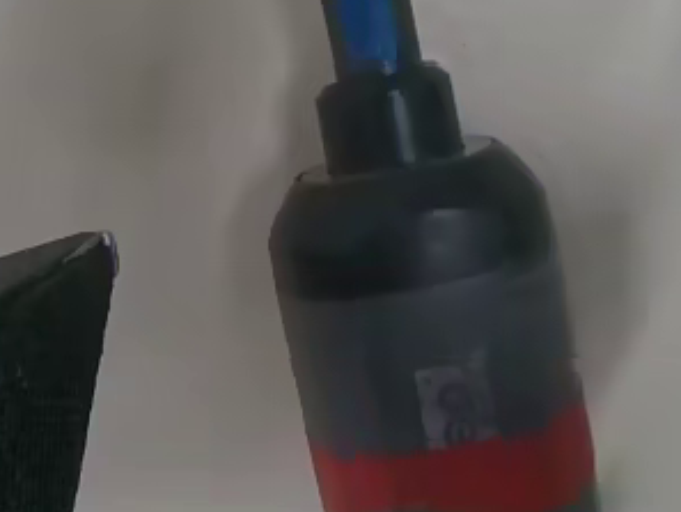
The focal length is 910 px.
Query: Give the depth of the spot at pixel [287, 196] relative to the camera.
Result: 11 cm
Query: So how far away from us is the spot at pixel [526, 382] in this picture?
Result: 10 cm
Query: How far away from the viewer does the short blue-faced stub at [372, 21] sit?
Result: 10 cm
Query: how far between the spot at pixel [523, 226] and the short blue-faced stub at [372, 21]
Result: 3 cm
Query: Depth estimate for the spot at pixel [427, 290], please.
Result: 10 cm
Query: How much distance separates the camera from the spot at pixel [643, 352]?
Result: 12 cm
Query: Can you tell how far the spot at pixel [450, 329] is from the camera?
Result: 10 cm
Query: How far would I have to move to get from the spot at pixel [526, 382] to the spot at pixel [643, 352] in a straight line?
Result: 3 cm
